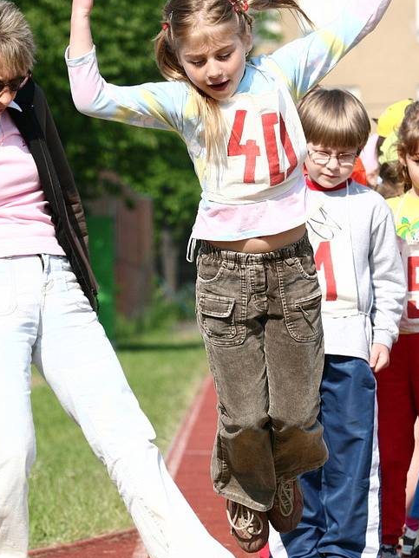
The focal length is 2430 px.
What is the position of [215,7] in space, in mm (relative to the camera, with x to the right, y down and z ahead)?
(21, -941, 8398)

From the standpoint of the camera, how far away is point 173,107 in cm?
873

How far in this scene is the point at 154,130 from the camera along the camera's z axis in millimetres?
50434

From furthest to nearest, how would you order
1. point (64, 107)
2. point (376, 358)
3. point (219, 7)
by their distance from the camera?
point (64, 107)
point (376, 358)
point (219, 7)

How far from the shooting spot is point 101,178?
57243 mm

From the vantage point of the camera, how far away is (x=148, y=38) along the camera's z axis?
1989 inches

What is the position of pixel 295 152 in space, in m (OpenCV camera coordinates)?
(0.31, -0.46, 8.78)

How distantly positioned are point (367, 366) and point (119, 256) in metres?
66.9

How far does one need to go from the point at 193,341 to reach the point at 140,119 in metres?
51.8

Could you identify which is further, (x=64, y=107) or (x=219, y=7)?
(x=64, y=107)

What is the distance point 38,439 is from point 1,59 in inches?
585

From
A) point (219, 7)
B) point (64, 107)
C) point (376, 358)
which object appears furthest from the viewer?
point (64, 107)

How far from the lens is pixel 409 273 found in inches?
451

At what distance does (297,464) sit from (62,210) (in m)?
1.35

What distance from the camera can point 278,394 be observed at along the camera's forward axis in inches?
356

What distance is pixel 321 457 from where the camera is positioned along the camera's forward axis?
9.37 metres

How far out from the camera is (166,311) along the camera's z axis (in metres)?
76.7

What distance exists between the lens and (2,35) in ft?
29.3

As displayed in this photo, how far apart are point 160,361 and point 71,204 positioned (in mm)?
33529

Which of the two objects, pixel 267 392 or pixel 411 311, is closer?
pixel 267 392

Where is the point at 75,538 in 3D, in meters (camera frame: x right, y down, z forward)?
(-0.78, 1.52, 14.22)

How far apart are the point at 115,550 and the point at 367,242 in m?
3.72

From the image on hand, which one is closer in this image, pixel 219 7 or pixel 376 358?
pixel 219 7
